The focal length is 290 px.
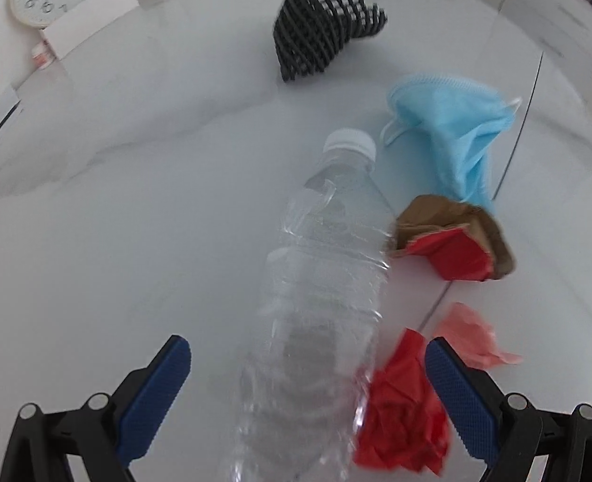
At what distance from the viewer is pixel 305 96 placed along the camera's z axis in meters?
0.233

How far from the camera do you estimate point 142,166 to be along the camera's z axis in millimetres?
210

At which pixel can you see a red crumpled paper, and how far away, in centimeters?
(401, 424), 10.8 centimeters

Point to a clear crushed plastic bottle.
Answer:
(316,295)

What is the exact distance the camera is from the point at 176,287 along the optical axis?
0.173 meters

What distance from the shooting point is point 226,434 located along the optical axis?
5.49 inches

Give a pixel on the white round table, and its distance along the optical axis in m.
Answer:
(100, 239), 0.187 m

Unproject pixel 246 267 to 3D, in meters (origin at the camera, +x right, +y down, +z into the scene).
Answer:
(-0.031, 0.016, 0.177)

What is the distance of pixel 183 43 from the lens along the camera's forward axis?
0.933 feet

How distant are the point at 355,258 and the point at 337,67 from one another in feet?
0.715

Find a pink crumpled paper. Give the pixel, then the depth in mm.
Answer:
(477,333), 137 mm

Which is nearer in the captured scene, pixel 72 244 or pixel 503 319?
pixel 503 319

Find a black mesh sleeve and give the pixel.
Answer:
(325, 26)

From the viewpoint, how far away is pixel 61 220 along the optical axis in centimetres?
19.6

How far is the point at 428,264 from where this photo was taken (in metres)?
0.175

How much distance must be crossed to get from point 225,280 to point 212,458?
0.113 m

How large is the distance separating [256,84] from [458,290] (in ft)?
0.786

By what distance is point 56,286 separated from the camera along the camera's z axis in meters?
0.174

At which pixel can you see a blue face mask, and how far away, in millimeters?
[459,129], 150 millimeters

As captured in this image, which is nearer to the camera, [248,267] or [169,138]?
[248,267]

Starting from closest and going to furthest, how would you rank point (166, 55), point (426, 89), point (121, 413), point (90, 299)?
point (121, 413) < point (426, 89) < point (90, 299) < point (166, 55)

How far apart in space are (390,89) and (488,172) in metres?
0.117

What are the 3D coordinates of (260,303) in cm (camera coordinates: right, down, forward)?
(-2.1, 3.6, 16.9)
